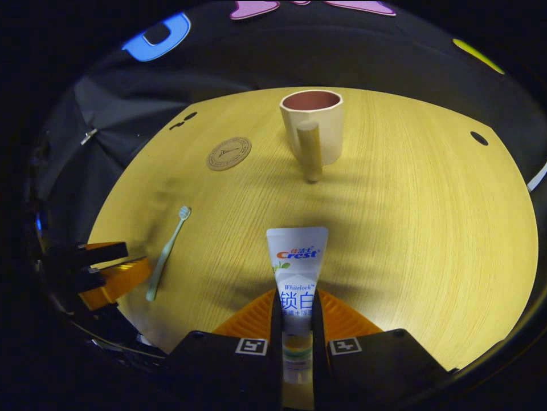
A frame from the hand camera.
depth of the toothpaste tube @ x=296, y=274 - 13 centimeters.
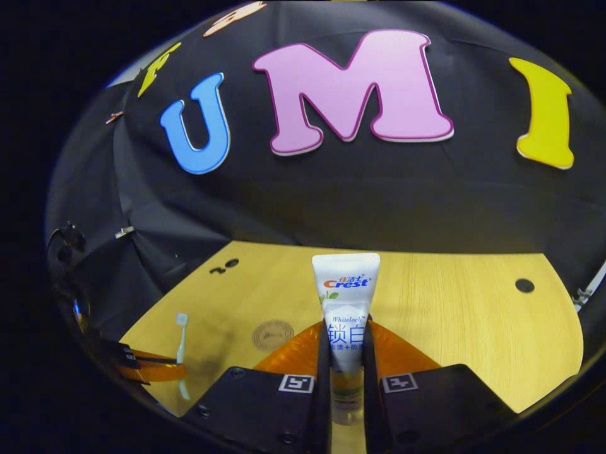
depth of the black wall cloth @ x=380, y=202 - 42 centimeters.
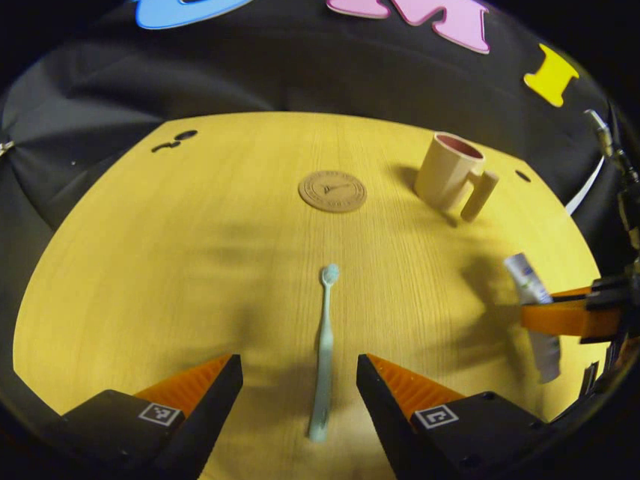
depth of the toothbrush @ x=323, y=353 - 17 centimeters.
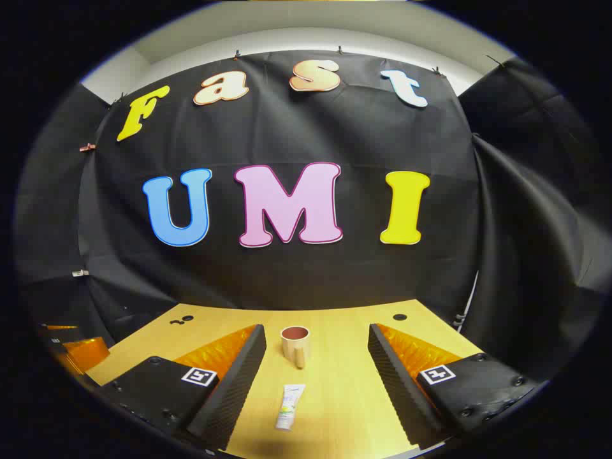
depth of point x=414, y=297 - 78 centimeters.
